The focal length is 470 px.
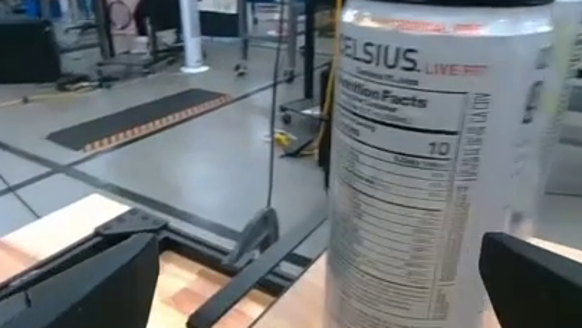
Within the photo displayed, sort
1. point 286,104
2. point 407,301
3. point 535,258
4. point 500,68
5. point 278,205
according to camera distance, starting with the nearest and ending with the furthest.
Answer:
point 535,258, point 500,68, point 407,301, point 278,205, point 286,104

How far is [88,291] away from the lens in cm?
7.5

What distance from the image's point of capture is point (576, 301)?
7.9 centimetres

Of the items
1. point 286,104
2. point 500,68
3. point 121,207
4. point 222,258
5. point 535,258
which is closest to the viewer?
point 535,258

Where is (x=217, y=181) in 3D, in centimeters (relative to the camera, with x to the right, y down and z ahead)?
(-39.2, 9.6, 247.3)

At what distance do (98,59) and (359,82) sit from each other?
5003mm

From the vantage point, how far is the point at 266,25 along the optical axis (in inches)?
188.79

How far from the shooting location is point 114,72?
4304 millimetres

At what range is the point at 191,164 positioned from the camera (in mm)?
2677

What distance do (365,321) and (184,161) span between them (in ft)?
8.694

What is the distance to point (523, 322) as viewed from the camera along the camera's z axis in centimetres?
9.3

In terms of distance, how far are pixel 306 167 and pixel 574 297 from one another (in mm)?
2562

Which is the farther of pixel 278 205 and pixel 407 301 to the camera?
pixel 278 205

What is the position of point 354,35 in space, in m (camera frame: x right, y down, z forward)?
(0.016, -0.034, 0.123)

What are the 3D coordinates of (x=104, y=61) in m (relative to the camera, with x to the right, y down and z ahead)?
(-1.802, -0.988, 4.442)

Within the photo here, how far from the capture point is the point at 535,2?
0.372ft

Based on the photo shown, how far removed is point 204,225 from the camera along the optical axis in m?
2.089

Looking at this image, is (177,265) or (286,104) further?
(286,104)

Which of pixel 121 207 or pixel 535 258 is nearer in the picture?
pixel 535 258

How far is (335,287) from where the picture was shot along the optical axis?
0.518 feet

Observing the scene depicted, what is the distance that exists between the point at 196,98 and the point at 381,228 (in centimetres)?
381.8

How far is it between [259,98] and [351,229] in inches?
147.04

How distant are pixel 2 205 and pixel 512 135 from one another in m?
2.592
